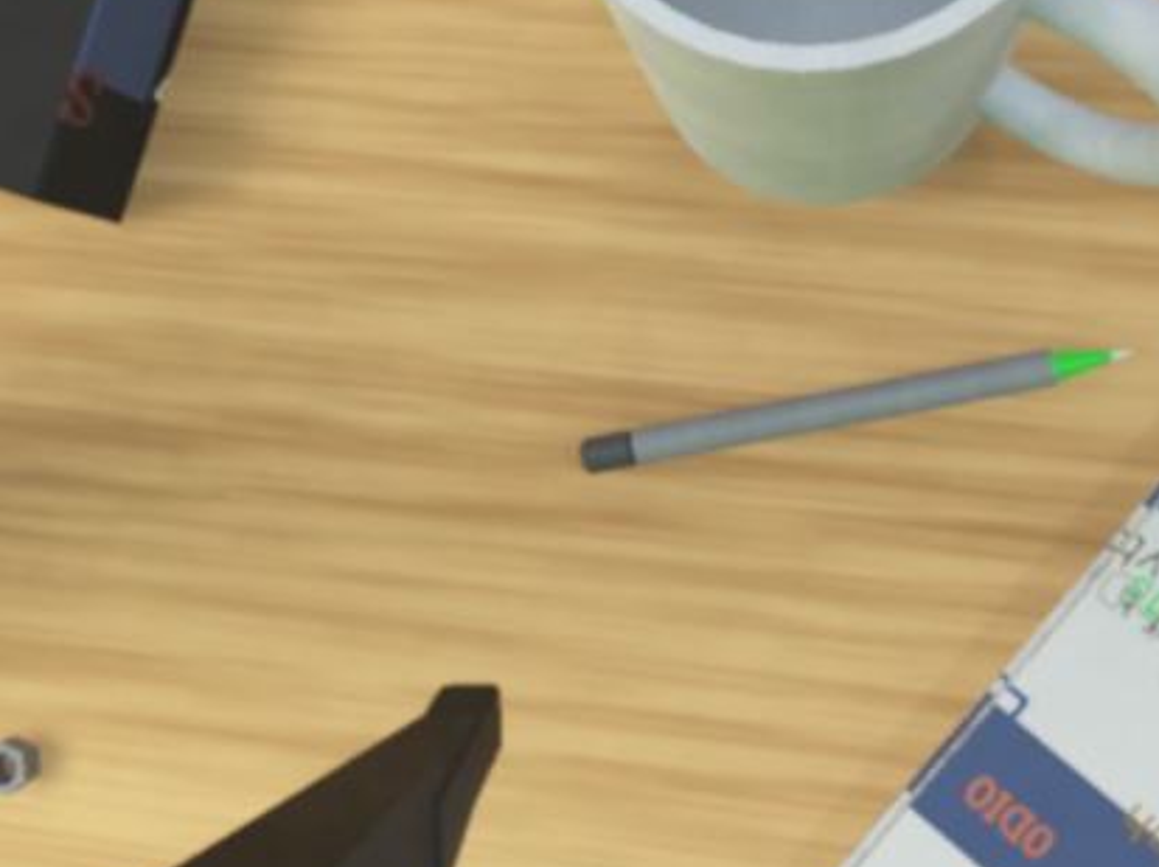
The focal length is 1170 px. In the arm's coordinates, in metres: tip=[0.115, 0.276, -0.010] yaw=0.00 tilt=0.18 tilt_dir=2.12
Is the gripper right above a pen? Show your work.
Pen: pixel (837, 408)
Spot straight below the gripper: (847, 620)
Gap right in the picture ≈ -0.001 m
Gap up in the picture ≈ 0.040 m
Picture right, in the arm's axes = (cos(yaw), sin(yaw)) = (cos(0.00), sin(0.00)) = (1.000, 0.000)
Picture up, in the arm's axes = (-sin(yaw), cos(yaw)) = (0.000, 1.000)
Move = gap right × picture right + gap up × picture up = -0.001 × (1.000, 0.000) + 0.040 × (0.000, 1.000) = (-0.001, 0.040) m
Target = tip + move = (0.115, 0.276) + (-0.001, 0.040) = (0.114, 0.316) m
Length of the move = √((-0.001)² + 0.040²) = 0.040 m
Lined up (within 0.02 m)? 0.040 ≥ 0.02, so no
